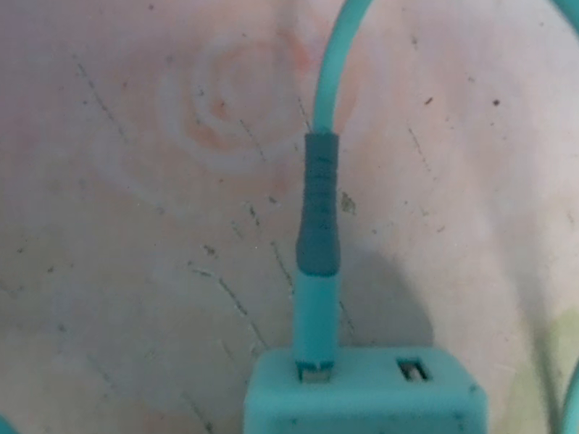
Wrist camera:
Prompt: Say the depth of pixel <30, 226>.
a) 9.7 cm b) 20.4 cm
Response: a)

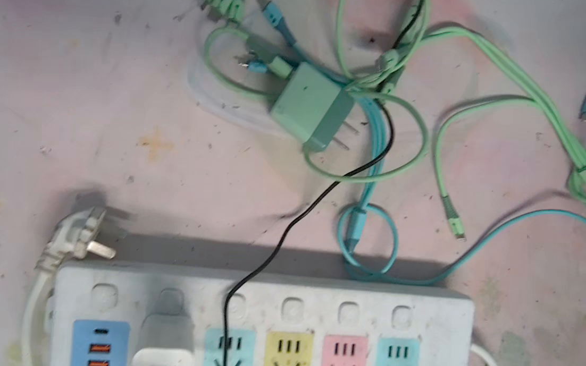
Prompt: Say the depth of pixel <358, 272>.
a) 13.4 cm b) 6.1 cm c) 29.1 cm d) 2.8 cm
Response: c)

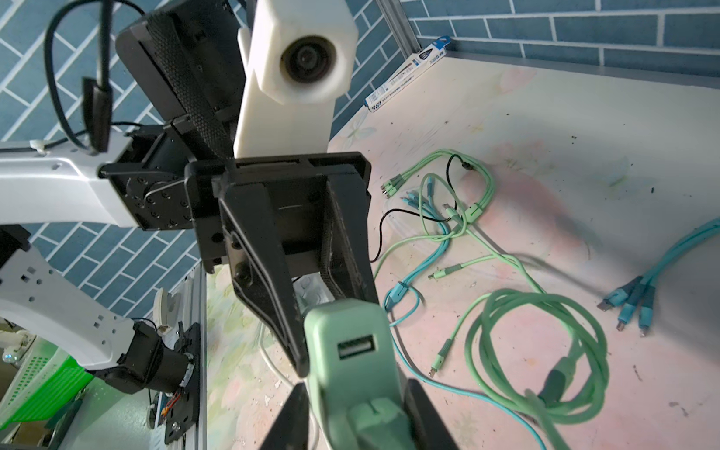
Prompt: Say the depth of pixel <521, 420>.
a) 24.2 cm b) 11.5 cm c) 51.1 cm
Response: a)

